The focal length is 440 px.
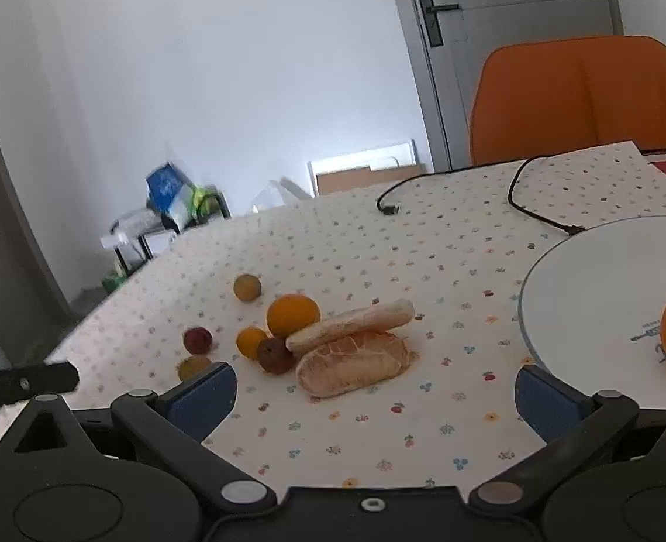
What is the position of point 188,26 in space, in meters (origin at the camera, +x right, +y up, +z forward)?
(-0.663, 1.066, 1.643)

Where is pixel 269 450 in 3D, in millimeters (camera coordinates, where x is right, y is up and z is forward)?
(-37, -100, 229)

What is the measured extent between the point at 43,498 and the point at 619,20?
1.876m

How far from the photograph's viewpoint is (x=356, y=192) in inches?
23.44

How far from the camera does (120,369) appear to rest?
356 mm

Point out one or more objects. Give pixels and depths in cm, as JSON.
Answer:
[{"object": "white plate", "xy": [583, 274], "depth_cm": 24.5}]

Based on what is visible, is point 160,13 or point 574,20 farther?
point 160,13

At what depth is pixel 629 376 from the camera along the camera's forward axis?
0.186 meters

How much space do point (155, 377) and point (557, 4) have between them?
1715 millimetres

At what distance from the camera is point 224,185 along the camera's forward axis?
1.978m

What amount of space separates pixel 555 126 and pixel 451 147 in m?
1.037

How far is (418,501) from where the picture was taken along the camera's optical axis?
0.182ft

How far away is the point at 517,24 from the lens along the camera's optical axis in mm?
1331

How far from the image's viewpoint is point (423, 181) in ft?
1.823

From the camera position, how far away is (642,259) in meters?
0.241

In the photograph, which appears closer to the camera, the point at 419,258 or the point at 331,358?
the point at 331,358

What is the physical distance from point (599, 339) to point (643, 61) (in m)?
0.654

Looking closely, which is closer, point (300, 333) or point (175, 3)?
point (300, 333)
